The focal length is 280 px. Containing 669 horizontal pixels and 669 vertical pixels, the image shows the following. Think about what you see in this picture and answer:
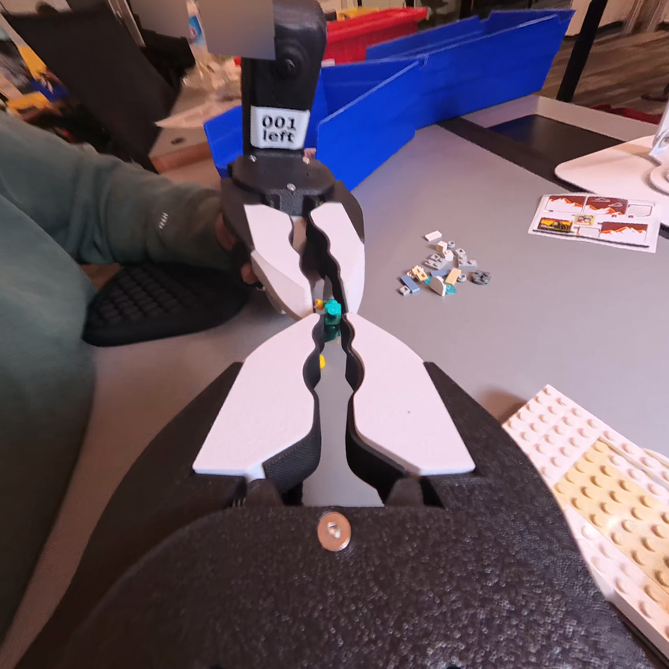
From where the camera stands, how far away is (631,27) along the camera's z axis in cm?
325.3

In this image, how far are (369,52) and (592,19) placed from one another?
6.512 ft

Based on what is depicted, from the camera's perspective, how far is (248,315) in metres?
0.282

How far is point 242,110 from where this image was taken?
188 mm

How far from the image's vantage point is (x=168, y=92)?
3.568ft

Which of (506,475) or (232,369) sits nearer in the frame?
(506,475)

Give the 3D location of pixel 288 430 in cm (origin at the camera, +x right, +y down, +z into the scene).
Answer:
(-1.2, 2.5, 7.2)

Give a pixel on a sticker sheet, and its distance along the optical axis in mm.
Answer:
(593, 226), 276 mm

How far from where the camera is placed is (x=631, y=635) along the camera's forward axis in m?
0.118

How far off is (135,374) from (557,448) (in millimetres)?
320

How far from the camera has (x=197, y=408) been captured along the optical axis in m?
0.079

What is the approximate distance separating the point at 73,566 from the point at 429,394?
0.239 meters

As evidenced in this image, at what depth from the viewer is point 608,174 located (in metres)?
0.322

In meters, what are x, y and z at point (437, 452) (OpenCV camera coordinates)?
(0.025, 0.028, 0.067)

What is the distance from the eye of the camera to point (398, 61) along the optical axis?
1.448 feet

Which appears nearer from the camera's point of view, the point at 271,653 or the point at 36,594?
the point at 271,653

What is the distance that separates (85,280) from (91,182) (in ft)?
0.360

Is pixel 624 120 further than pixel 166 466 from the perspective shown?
Yes
